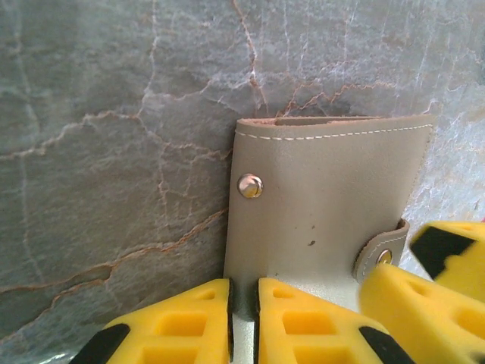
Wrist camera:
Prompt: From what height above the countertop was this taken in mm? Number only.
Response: 63

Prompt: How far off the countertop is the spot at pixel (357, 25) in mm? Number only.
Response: 0

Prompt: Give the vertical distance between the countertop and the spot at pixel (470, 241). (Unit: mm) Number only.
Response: 43

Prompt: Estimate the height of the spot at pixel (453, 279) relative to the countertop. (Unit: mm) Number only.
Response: 43

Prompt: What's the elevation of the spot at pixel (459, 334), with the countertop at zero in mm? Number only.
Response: 57

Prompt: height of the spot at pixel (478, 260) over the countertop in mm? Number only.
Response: 47

